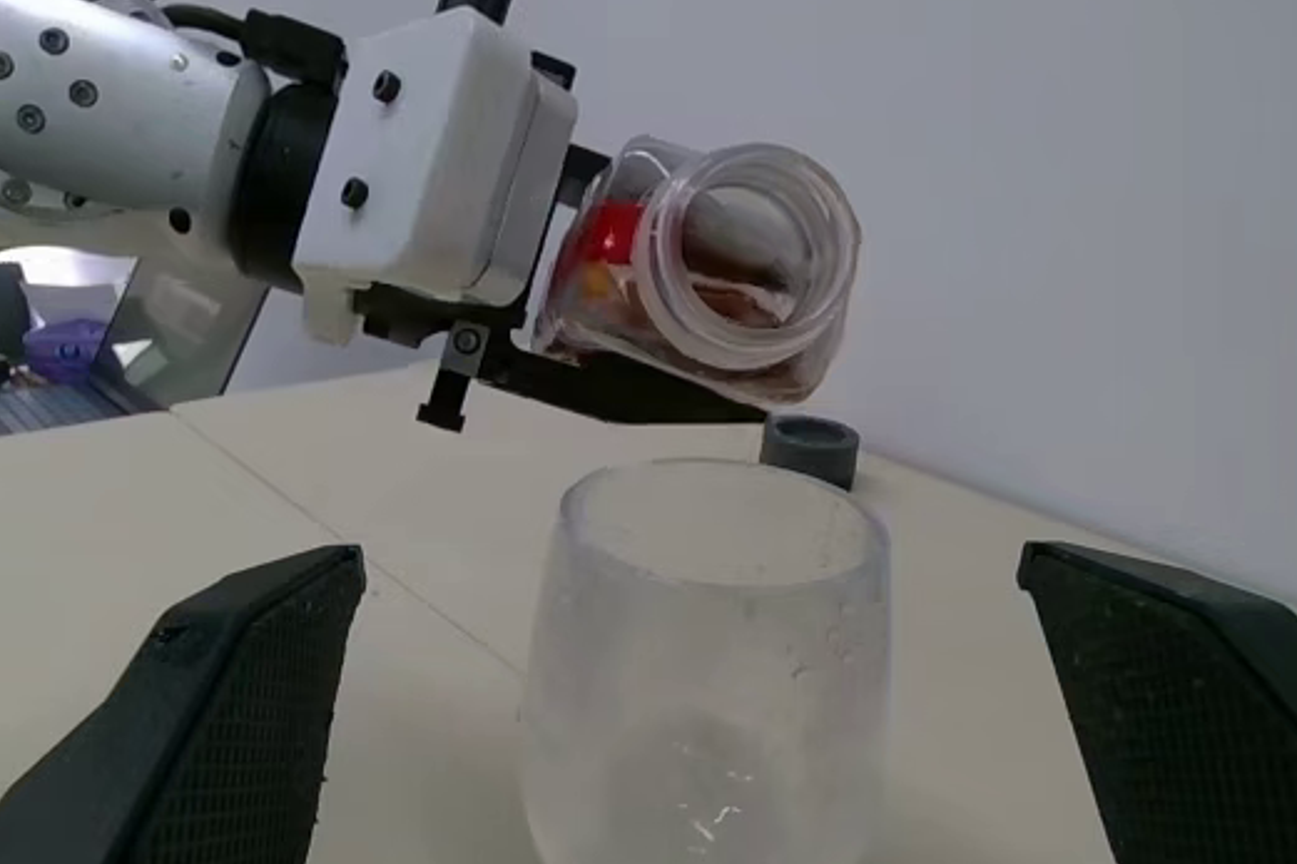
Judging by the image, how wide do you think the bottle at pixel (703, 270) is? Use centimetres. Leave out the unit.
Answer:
5.3
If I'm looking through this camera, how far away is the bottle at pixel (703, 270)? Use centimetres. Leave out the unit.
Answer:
17.5
